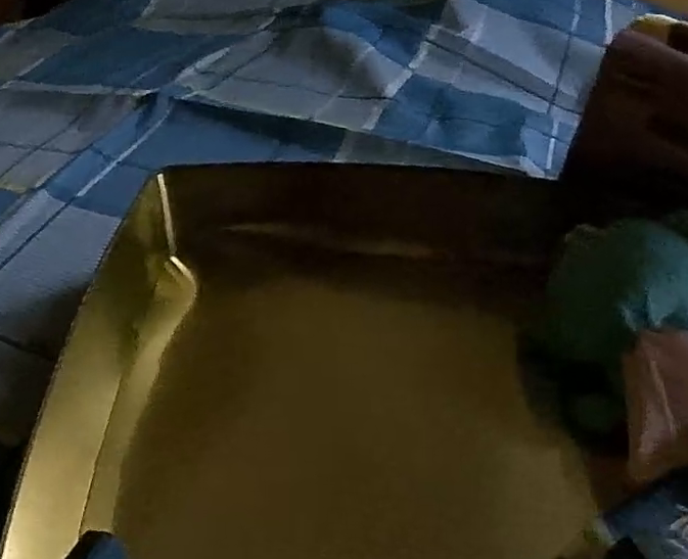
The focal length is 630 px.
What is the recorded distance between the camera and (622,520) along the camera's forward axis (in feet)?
0.600

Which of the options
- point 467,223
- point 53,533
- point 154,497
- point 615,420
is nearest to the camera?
point 53,533

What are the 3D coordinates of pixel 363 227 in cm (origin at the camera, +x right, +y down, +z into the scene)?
(1.0, -2.7, 32.4)

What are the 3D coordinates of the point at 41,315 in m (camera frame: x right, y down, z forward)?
(-0.151, 0.014, 0.289)

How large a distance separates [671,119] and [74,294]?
0.323 meters

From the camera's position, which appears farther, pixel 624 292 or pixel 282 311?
pixel 282 311

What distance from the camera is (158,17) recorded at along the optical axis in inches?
25.75

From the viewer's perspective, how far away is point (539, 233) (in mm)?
326

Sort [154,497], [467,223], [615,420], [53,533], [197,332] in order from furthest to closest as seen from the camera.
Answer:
[467,223] → [197,332] → [615,420] → [154,497] → [53,533]

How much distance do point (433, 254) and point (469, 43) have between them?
343 mm

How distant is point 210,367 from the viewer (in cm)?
26.7

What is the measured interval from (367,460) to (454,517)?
1.59 inches

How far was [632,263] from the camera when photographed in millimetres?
241

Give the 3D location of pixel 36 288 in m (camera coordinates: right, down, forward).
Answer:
(-0.161, 0.001, 0.303)

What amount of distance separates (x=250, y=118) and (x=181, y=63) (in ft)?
0.484

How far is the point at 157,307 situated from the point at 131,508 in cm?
10.9

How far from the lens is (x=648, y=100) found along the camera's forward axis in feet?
0.970

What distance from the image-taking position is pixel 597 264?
25.4 centimetres

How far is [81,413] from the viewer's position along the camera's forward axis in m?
0.212

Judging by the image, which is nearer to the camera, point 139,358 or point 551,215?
point 139,358

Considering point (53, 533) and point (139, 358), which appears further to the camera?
point (139, 358)

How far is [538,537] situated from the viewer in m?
0.211

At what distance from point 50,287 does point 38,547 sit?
6.78 inches
